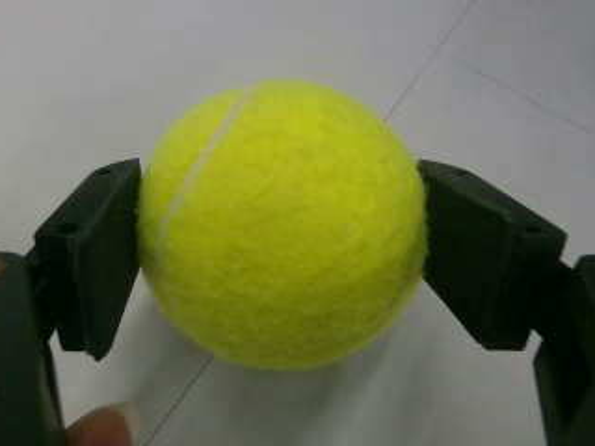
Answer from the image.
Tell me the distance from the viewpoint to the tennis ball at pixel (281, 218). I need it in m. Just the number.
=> 0.077
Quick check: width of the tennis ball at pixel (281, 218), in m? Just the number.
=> 0.063
